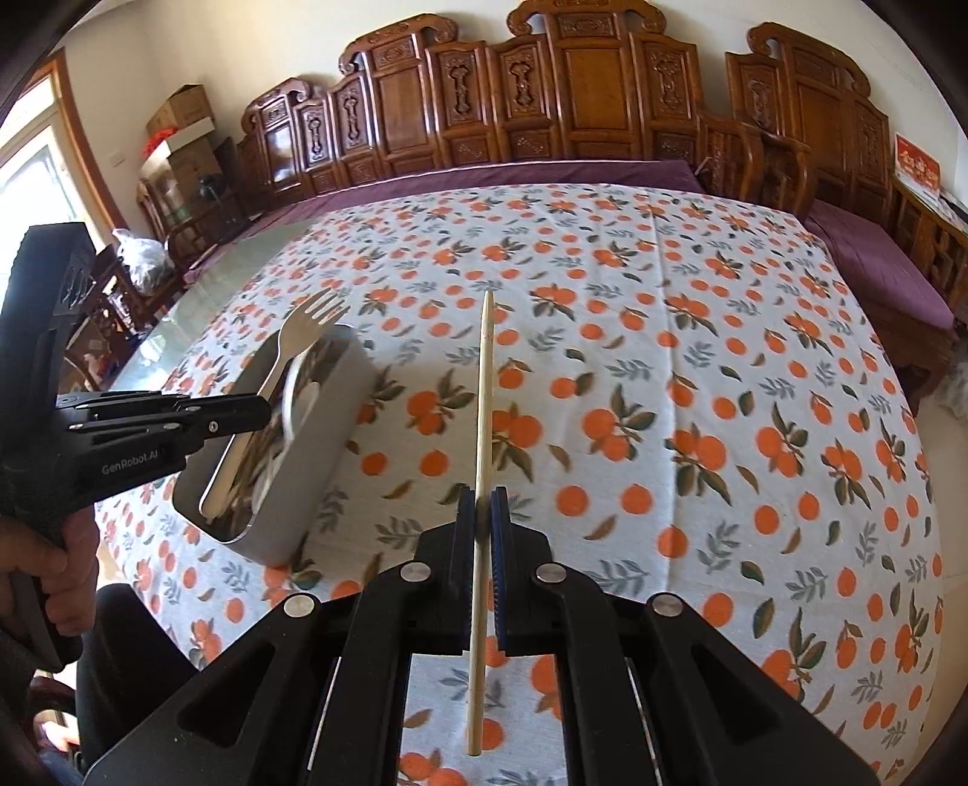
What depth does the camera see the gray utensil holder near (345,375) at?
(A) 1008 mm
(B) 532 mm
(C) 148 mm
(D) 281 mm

D

